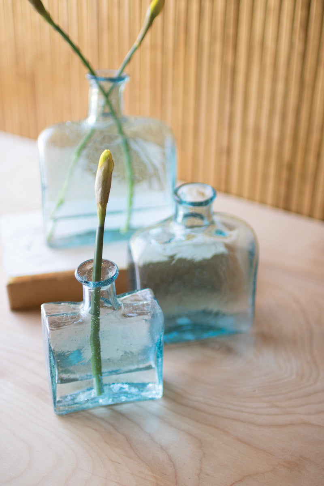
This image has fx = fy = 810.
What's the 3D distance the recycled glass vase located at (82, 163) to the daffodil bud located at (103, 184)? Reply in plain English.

The direct distance between the recycled glass vase located at (82, 163) and the daffodil bud located at (103, 184) works out to 0.220 m.

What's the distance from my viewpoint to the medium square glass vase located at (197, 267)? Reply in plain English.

Relative to the camera, the medium square glass vase located at (197, 267) sits at a depth of 0.659 m.

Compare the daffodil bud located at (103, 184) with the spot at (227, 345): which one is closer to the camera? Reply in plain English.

In the depth comparison of the daffodil bud located at (103, 184) and the spot at (227, 345), the closer one is the daffodil bud located at (103, 184).

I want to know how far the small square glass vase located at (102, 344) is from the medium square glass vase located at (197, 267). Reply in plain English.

The actual distance between the small square glass vase located at (102, 344) and the medium square glass vase located at (197, 267) is close to 0.116 m.

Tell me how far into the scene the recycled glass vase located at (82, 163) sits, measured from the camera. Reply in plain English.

Measured from the camera, the recycled glass vase located at (82, 163) is 0.741 m away.

